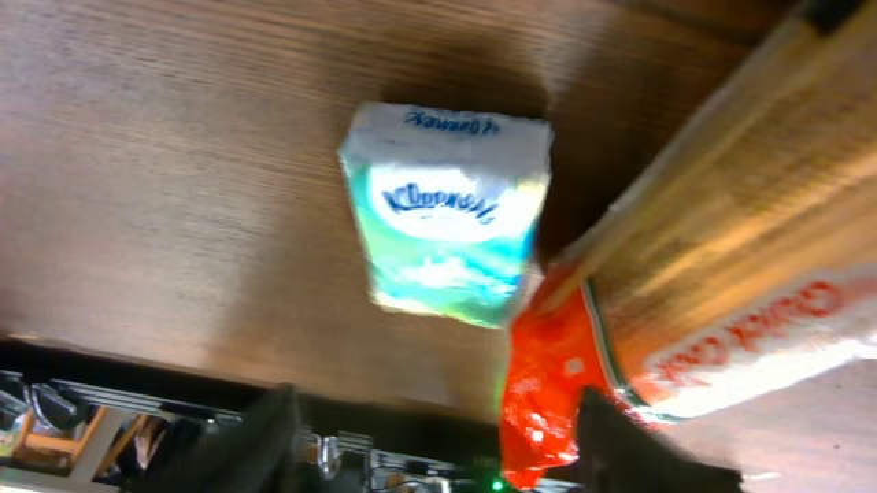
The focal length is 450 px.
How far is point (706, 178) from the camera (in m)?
0.097
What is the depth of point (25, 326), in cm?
31.0
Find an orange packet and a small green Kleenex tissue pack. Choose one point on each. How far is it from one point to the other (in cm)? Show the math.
Orange packet: pixel (711, 301), depth ≈ 9.5 cm
Small green Kleenex tissue pack: pixel (446, 212), depth ≈ 11.7 cm
Difference in the image plane ≈ 6.0 cm
Depth difference = 11.7 - 9.5 = 2.2 cm
Total distance = √(difference in the image plane² + depth difference²) = √(6.0² + 2.2²) = 6.4 cm
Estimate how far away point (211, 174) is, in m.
0.163
